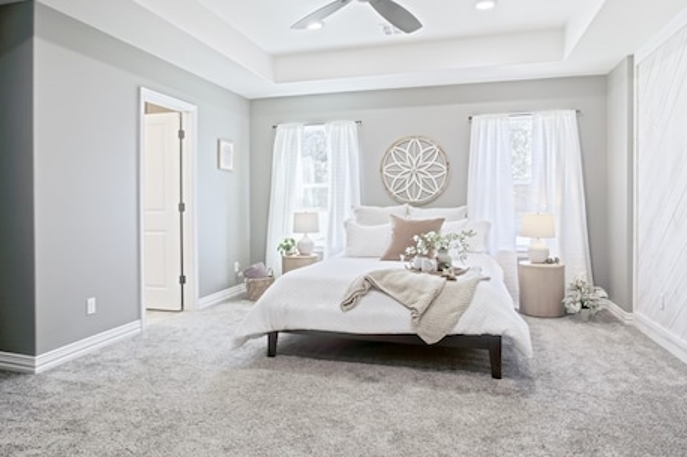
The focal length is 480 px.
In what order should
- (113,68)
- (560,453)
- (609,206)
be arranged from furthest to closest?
(609,206) > (113,68) > (560,453)

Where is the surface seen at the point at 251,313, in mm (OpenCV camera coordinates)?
(-672, 617, 3474)

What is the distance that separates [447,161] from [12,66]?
13.7 ft

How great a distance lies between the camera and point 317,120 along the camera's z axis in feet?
19.2

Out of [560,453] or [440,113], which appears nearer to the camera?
[560,453]

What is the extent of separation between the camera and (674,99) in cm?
354

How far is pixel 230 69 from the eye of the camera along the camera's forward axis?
474cm

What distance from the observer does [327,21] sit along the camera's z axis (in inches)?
169

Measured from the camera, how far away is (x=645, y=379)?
3.03 m

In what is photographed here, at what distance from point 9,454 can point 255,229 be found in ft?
13.6

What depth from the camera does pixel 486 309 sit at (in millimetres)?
3046

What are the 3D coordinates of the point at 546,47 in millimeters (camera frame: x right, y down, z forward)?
(1963, -1760, 4597)

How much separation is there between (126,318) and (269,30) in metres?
2.94

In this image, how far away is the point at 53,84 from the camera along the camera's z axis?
10.6 ft

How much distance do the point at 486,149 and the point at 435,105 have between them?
30.8 inches

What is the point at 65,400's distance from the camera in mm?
2700

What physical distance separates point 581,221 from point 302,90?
3434mm

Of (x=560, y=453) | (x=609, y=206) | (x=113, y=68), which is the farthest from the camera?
(x=609, y=206)

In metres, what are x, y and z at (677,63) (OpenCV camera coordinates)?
(2.43, -1.21, 3.49)

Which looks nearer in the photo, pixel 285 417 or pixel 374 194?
pixel 285 417

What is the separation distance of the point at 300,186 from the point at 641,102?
11.9 feet

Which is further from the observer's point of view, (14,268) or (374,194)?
(374,194)

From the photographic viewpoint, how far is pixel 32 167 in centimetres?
310
